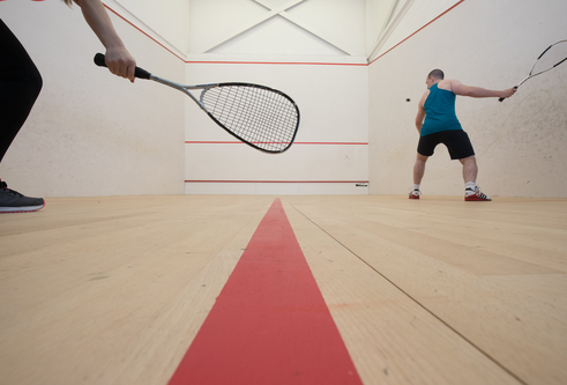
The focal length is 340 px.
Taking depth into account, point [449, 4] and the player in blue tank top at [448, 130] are 3.0 m apart.
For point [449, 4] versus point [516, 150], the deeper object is point [449, 4].
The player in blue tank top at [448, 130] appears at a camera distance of 4.3 m.
